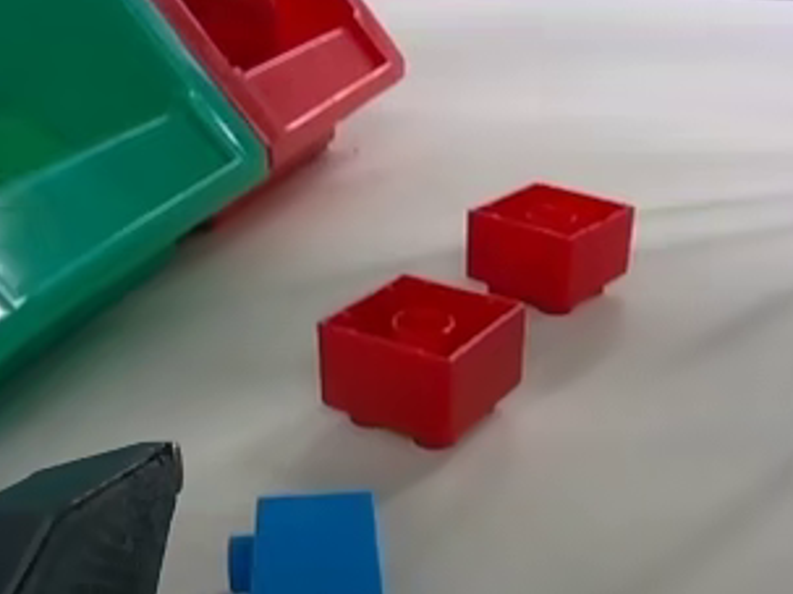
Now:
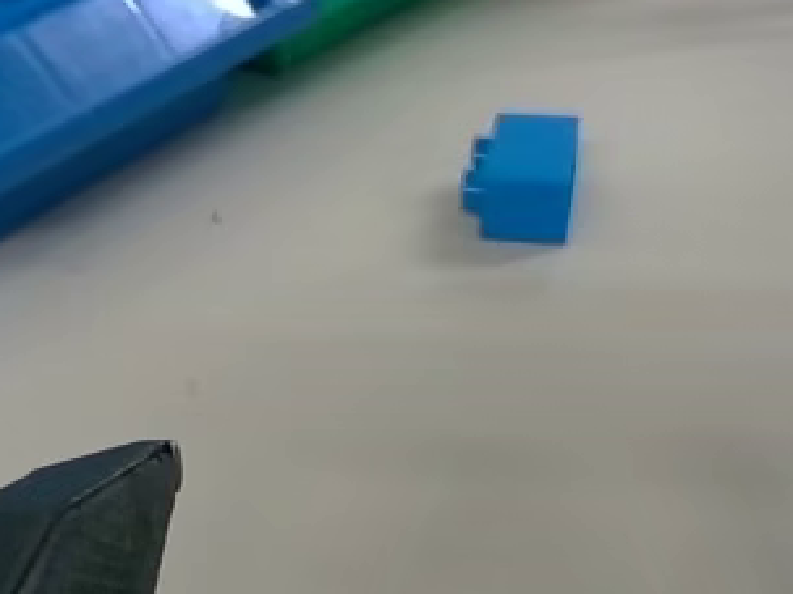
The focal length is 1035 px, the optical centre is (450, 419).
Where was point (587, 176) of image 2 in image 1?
[390, 560]
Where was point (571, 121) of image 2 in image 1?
[363, 500]
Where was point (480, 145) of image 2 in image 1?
[240, 546]
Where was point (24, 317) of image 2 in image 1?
out of view
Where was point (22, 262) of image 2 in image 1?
out of view
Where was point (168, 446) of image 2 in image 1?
on the gripper
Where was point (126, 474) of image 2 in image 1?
on the gripper
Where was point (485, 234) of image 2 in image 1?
out of view
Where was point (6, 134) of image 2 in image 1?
out of view
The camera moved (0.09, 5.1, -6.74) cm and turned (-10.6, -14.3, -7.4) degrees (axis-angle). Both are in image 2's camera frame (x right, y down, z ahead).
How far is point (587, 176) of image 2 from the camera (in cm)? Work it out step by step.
In image 1: (390, 560)
Lens distortion: small
Corrected for the turn = (390, 560) rotated by (10.6, 14.3, 7.4) degrees = (645, 376)
Disparity in y = 376 - 176 = 200 px
Pixels from centre = 376 - 419 = -43 px
Depth = (focal length * move down - pixels from centre * move ahead) / disparity = (1035 * 5.1 - (-43) * (-6.74)) / 200 = (5278.5 - 289.82) / 200 = 4988.68 / 200 = 24.9 cm
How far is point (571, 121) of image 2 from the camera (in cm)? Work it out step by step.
In image 1: (363, 500)
Lens distortion: small
Corrected for the turn = (363, 500) rotated by (10.6, 14.3, 7.4) degrees = (626, 312)
Disparity in y = 312 - 121 = 191 px
Pixels from centre = 312 - 419 = -107 px
Depth = (focal length * move down - pixels from centre * move ahead) / disparity = (1035 * 5.1 - (-107) * (-6.74)) / 191 = (5278.5 - 721.18) / 191 = 4557.32 / 191 = 23.9 cm
